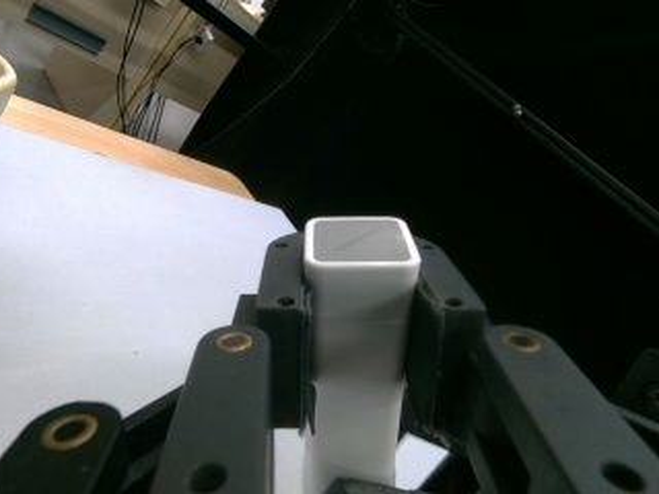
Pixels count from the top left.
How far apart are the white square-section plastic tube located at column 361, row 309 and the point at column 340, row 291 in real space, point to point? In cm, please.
0.6 cm
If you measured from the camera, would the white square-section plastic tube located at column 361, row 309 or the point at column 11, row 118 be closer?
the white square-section plastic tube located at column 361, row 309
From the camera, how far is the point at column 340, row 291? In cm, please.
8.9 cm
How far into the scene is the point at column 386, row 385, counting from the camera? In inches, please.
3.8 in
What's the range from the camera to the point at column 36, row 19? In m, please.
1.194 m
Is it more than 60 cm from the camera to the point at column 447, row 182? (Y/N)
Y
